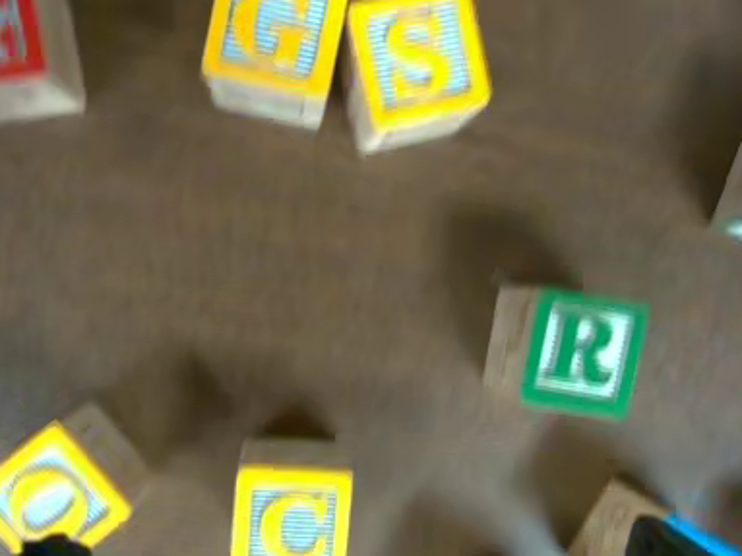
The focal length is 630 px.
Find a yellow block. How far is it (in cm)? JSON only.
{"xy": [293, 500], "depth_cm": 16.2}
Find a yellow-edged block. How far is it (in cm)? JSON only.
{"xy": [272, 39], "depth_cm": 14.9}
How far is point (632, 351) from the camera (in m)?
0.164
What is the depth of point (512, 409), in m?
0.195
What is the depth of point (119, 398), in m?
0.187
